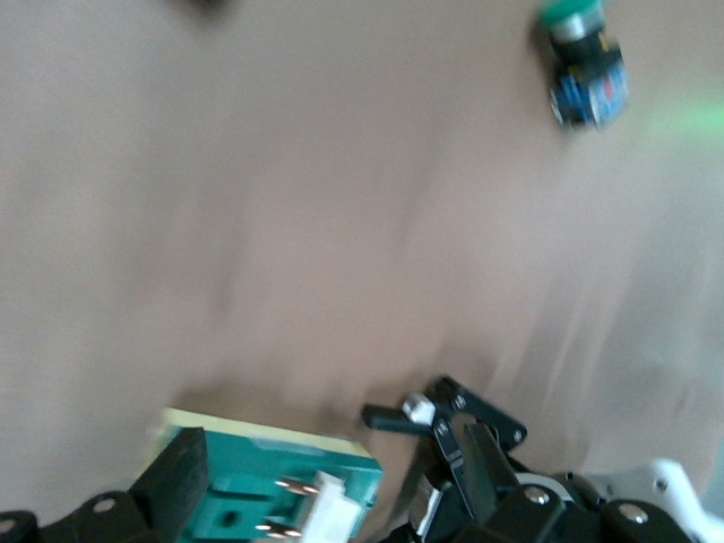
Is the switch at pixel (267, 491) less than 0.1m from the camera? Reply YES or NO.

NO

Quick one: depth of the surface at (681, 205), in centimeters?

39.3cm

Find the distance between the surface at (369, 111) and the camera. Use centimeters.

22.6cm

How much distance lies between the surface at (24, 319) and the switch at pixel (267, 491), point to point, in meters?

0.124m

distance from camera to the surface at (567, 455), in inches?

15.5in

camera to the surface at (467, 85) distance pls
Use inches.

9.9in

